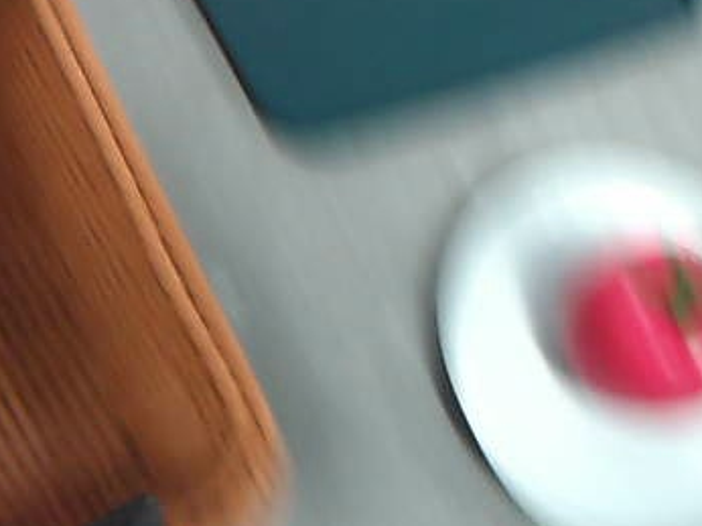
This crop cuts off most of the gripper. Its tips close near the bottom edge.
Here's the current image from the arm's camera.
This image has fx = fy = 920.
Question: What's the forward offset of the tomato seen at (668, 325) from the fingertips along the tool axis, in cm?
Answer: Roughly 22.5 cm ahead of the tips.

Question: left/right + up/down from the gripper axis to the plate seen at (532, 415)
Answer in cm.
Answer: Move the gripper 2.7 cm right and 11.1 cm down.

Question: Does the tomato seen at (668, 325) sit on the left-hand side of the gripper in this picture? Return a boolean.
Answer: false

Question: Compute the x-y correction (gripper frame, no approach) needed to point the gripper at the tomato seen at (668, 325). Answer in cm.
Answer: Shift 7.7 cm right and 6.5 cm down.

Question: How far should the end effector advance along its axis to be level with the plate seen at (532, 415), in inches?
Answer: The plate seen at (532, 415) is 9.4 in ahead.

